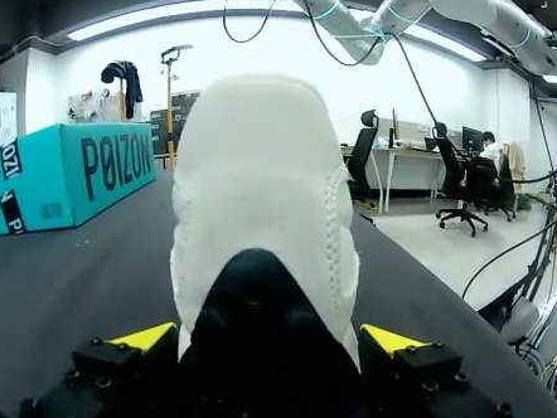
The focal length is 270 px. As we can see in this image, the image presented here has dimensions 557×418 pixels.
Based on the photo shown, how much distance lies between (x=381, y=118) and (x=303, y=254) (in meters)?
3.563

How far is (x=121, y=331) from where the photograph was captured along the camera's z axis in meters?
0.125

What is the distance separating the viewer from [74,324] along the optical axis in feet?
0.404

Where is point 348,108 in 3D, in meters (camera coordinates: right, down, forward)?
(0.906, -1.306, 3.194)

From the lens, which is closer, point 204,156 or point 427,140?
point 204,156

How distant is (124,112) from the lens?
2.303m

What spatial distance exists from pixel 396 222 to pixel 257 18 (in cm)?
296.9

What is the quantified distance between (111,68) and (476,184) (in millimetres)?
3754

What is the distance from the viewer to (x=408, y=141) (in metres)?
3.345

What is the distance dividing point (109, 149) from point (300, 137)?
1.575 feet

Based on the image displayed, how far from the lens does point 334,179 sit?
7.6 centimetres

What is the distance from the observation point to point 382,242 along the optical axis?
0.264 m

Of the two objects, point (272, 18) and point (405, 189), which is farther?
point (405, 189)

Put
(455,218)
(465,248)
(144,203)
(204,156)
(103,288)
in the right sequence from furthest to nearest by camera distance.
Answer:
(455,218) > (465,248) > (144,203) > (103,288) > (204,156)

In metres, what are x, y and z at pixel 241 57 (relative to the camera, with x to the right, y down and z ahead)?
(-0.423, -1.876, 2.860)

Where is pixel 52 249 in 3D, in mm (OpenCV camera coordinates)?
(-275, 41, 234)

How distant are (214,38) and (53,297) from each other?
347.7 cm

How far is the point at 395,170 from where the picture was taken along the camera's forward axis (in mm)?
3370

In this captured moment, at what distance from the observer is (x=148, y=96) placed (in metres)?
2.817

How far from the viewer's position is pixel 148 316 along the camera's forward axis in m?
0.143

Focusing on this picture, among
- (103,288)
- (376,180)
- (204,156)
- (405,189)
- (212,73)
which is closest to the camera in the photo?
(204,156)

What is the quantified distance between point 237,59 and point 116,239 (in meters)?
3.217

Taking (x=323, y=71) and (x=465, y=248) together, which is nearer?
(x=465, y=248)
